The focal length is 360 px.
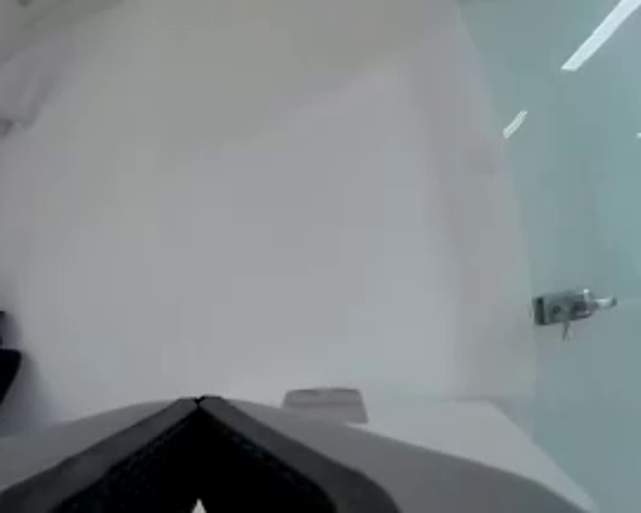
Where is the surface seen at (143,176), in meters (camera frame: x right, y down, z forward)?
(-0.650, -0.300, 1.204)

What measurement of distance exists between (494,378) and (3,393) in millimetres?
1794

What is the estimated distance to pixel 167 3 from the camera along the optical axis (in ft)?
4.08

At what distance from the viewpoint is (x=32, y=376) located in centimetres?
119.6

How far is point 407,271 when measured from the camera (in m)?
1.12

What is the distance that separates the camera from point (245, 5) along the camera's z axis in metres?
1.21

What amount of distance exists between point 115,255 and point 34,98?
1007 mm

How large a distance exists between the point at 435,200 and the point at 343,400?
636mm

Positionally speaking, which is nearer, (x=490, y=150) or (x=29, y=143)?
(x=490, y=150)

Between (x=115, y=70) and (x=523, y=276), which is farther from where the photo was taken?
(x=115, y=70)

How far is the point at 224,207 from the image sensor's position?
46.25 inches

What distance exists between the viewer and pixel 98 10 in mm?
1432

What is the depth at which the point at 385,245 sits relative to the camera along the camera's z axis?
1.13m

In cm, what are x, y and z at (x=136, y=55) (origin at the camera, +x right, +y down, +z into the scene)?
(-73.5, -86.7, 124.0)

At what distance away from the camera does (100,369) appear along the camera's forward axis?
1175 millimetres

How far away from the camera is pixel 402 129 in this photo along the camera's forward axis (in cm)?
114.5

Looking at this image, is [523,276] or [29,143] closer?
[523,276]

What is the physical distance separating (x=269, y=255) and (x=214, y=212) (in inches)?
9.53

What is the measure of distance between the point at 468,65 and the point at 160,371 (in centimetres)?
148.9

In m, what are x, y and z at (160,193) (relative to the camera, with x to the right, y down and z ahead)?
(-0.572, -0.229, 1.195)

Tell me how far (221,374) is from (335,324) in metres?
0.41
